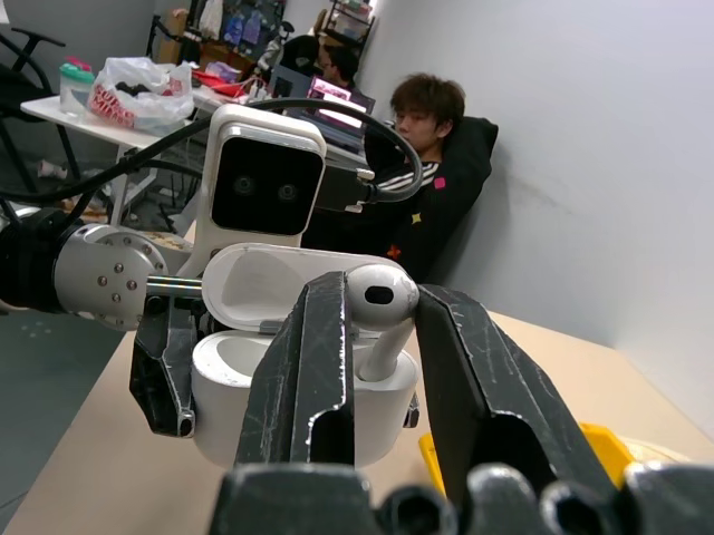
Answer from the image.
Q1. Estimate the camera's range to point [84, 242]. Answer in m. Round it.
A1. The depth is 0.25 m.

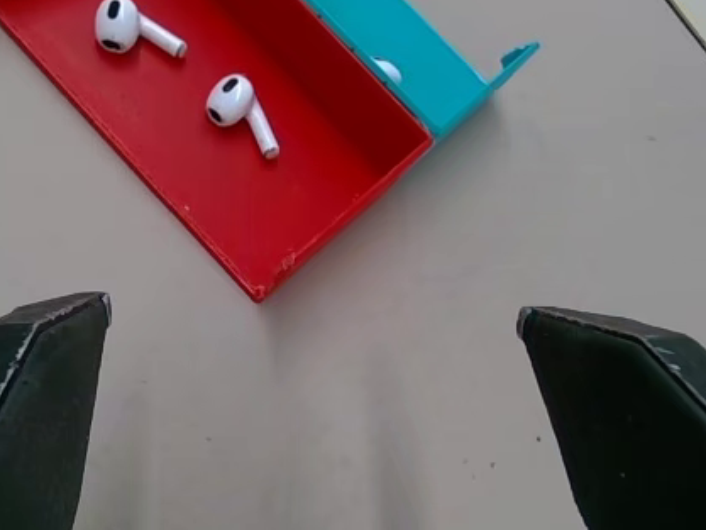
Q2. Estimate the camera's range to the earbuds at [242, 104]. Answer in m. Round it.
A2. The depth is 0.23 m.

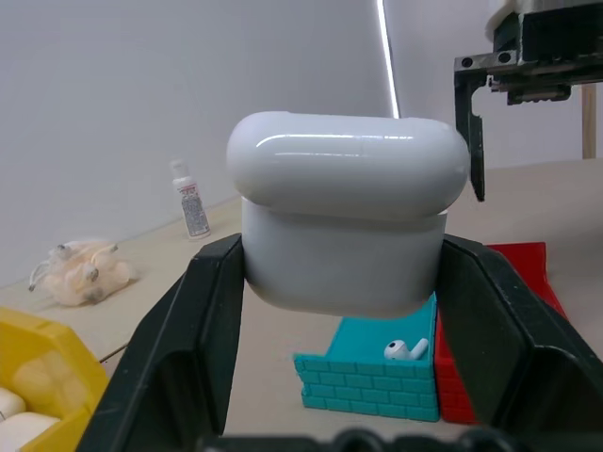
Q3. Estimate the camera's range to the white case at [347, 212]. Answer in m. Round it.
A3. The depth is 0.08 m.

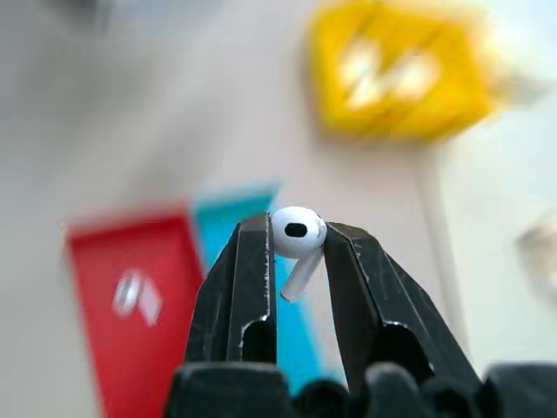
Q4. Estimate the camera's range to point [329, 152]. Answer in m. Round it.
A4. The depth is 0.34 m.

